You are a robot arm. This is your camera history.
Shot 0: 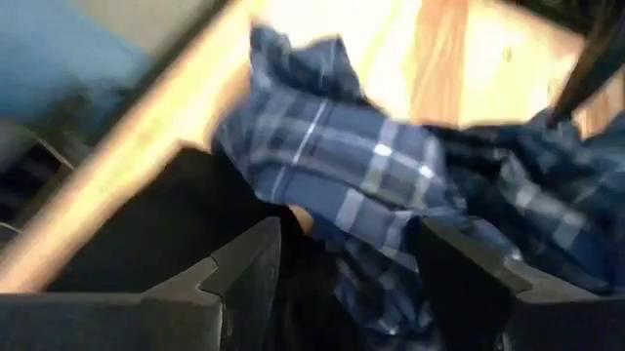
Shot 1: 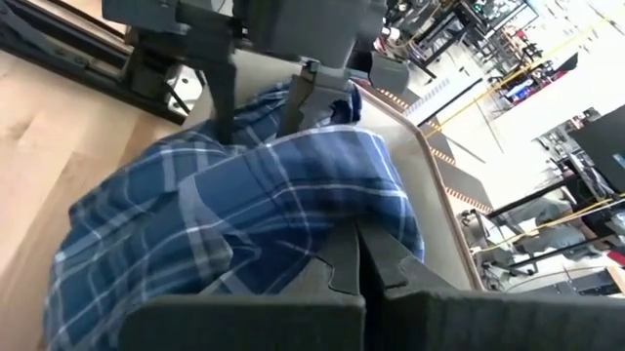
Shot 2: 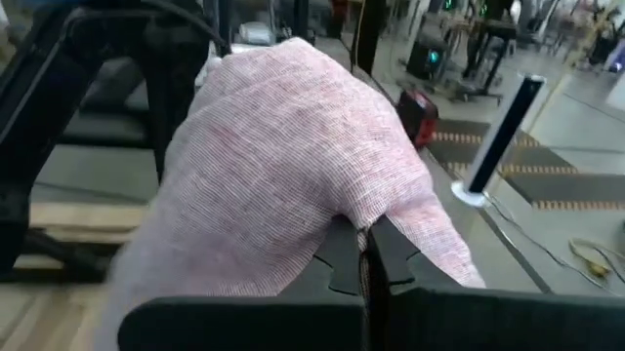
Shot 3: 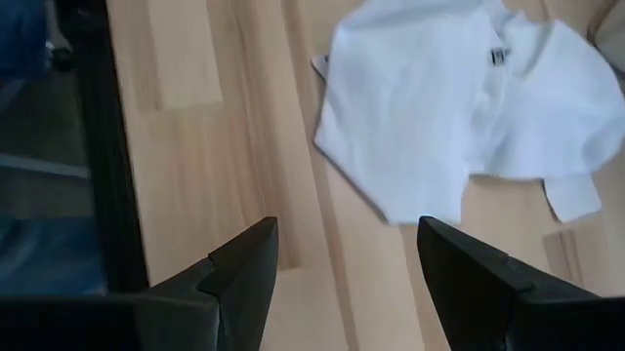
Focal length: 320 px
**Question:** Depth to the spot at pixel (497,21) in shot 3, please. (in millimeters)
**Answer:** 181 mm

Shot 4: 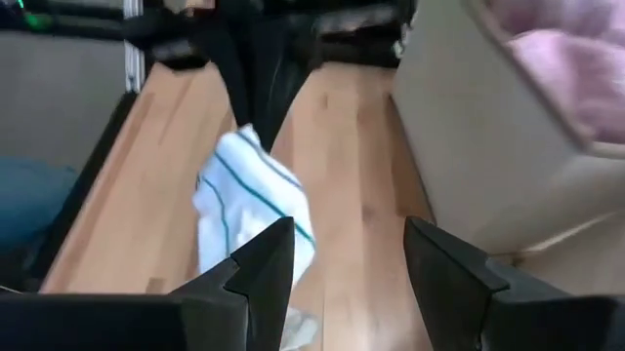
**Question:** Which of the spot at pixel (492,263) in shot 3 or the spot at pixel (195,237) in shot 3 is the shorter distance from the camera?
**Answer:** the spot at pixel (492,263) in shot 3

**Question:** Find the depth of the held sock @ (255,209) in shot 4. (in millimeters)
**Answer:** 161 mm

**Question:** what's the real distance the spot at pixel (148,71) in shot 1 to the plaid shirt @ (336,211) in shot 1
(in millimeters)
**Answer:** 388 mm

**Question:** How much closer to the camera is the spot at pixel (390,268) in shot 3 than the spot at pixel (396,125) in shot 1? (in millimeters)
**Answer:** 269 mm

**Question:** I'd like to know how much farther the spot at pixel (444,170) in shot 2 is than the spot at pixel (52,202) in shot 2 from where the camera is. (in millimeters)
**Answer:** 2109 mm

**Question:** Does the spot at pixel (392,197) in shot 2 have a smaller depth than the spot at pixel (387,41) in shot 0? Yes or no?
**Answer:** yes

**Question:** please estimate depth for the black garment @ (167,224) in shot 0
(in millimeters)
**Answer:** 187 mm

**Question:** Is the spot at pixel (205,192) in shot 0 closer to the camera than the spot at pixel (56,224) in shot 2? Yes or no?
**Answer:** yes

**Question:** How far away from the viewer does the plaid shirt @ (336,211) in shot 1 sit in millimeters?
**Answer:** 108 mm

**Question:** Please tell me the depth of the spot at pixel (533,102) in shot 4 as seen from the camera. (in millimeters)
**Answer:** 230 mm

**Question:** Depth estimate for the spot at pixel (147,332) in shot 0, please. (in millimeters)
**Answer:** 37 mm

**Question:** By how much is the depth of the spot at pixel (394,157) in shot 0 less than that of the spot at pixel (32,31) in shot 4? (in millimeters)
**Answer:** 398 mm

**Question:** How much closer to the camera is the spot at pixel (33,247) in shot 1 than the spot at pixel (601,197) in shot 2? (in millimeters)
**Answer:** 2379 mm

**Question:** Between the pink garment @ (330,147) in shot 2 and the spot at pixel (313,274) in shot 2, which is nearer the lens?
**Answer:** the spot at pixel (313,274) in shot 2

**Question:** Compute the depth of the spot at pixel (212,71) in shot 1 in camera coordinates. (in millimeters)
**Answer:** 180 mm

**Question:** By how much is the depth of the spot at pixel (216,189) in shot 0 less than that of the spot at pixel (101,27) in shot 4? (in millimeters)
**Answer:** 315 mm

